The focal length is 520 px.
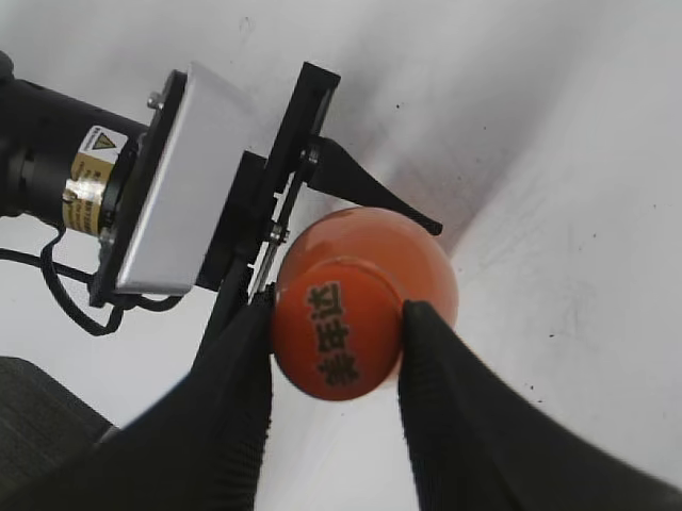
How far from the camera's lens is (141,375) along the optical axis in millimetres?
380

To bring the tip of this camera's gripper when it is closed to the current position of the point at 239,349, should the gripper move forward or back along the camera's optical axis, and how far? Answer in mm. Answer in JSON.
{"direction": "back", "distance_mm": 26}

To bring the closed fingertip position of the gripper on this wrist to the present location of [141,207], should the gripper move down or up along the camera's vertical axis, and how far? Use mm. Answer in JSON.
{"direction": "up", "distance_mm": 34}

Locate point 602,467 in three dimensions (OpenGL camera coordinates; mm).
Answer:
(31, -27, -62)

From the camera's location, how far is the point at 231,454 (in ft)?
0.257

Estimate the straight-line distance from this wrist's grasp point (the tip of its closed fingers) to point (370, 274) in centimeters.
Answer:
1.9

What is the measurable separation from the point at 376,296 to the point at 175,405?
48 mm

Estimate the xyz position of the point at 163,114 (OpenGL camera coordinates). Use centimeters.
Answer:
(-5.4, 3.6, -15.6)

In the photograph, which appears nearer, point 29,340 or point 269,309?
point 269,309

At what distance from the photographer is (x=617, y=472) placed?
61mm

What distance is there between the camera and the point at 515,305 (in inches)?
13.28

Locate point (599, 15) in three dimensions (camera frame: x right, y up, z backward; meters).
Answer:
(0.158, 0.136, -0.325)

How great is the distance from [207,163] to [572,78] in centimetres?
26.2

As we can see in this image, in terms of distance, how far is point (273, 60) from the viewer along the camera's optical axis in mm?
359

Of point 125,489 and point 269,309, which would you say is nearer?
point 125,489

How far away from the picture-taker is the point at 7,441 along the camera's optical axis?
118.7 centimetres

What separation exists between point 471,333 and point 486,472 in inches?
11.42

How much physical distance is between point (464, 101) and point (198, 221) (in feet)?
0.756

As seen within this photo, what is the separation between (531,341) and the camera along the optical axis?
0.336 m

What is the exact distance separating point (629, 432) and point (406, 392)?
0.946 feet

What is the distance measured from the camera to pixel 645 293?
1.068 feet

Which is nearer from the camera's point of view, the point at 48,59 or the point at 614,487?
the point at 614,487

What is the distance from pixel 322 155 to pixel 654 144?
0.717 feet

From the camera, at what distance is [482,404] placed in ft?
0.258

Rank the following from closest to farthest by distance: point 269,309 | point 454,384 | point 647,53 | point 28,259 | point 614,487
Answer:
point 614,487, point 454,384, point 269,309, point 28,259, point 647,53

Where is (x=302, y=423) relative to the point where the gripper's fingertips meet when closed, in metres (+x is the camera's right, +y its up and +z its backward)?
(-0.028, -0.104, -0.243)

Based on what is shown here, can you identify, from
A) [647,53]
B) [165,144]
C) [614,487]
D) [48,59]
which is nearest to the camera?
[614,487]
